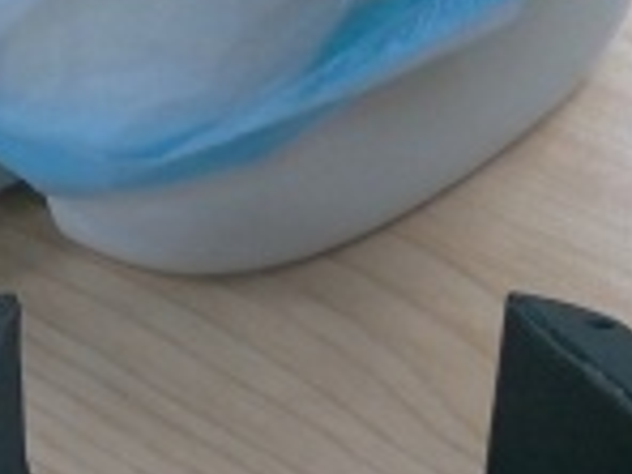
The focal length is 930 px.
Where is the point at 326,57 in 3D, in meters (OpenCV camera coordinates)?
(0.001, -0.026, 0.142)

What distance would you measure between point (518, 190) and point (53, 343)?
0.353ft

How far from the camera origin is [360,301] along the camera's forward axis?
0.621 ft

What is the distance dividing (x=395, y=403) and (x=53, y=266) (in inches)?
2.95

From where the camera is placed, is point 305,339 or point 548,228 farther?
point 548,228

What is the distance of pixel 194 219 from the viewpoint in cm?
17.0

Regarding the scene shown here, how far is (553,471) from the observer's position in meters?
0.09

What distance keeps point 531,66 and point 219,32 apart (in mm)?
89

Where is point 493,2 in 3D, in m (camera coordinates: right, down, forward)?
(0.025, -0.033, 0.141)

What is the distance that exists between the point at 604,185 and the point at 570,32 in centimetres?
3.5

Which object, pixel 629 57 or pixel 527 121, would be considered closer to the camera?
pixel 527 121

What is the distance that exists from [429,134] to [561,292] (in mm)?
43

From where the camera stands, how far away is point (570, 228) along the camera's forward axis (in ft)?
0.68

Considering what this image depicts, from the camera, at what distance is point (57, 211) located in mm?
176

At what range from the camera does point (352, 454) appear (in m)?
0.17

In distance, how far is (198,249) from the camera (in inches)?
7.02

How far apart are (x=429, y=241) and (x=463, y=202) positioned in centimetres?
1.5

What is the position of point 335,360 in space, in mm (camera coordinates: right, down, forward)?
(3, 24, 179)

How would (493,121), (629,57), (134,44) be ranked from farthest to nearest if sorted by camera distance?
(629,57) → (493,121) → (134,44)

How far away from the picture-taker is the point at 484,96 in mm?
192

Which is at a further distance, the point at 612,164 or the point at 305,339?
the point at 612,164

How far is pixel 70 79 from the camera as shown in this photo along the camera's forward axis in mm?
143

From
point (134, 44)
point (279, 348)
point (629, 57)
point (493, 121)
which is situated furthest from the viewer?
point (629, 57)
